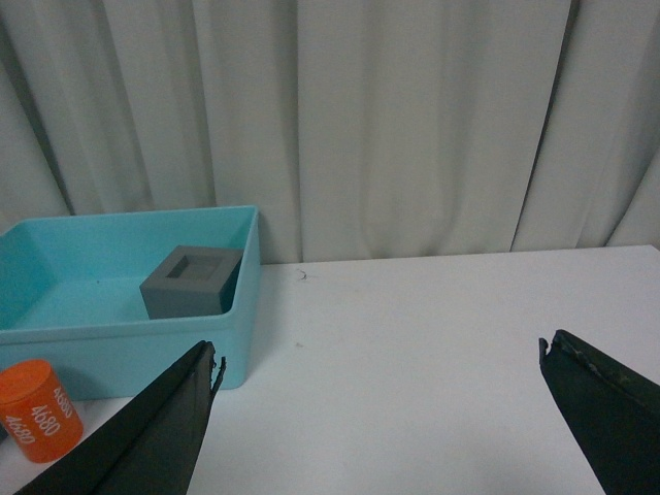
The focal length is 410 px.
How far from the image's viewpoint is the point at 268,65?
1.544 feet

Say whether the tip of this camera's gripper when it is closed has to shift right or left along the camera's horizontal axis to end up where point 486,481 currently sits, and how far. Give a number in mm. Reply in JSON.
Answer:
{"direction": "right", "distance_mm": 122}

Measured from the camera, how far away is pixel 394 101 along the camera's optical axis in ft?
1.65

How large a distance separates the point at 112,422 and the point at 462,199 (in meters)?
0.57

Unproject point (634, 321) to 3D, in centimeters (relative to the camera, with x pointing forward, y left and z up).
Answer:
(50.5, -37.8, -8.6)

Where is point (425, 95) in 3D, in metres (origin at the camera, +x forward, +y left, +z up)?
(0.503, -0.117, 0.193)

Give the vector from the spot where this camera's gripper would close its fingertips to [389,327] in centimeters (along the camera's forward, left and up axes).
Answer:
(40.3, -6.4, -6.9)

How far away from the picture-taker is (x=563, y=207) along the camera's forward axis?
597 millimetres

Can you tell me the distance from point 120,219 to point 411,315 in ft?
1.34

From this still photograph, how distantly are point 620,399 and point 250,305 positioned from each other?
1.386 ft

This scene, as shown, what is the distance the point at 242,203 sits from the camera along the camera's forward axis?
0.56 metres

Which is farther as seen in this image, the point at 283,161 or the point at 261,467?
the point at 283,161

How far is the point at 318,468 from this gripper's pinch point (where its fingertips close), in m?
0.30

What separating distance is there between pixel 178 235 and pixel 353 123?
0.927 feet

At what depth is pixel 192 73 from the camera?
0.48 m

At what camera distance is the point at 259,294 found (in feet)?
1.84

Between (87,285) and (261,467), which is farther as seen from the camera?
(87,285)

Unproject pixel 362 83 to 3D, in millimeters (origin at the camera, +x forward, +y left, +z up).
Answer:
(480, -38, 199)

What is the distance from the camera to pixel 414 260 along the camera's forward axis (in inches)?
24.83

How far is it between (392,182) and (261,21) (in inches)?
10.03

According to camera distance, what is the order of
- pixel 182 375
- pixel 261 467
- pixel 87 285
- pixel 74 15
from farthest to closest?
pixel 87 285, pixel 74 15, pixel 261 467, pixel 182 375

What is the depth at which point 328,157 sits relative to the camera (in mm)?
527

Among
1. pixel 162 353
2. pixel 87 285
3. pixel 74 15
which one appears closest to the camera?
pixel 162 353

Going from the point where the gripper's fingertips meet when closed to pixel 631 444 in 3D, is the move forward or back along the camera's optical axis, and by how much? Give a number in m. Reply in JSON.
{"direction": "back", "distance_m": 0.025}

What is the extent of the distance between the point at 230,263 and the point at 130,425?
16.04 inches

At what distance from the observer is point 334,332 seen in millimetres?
497
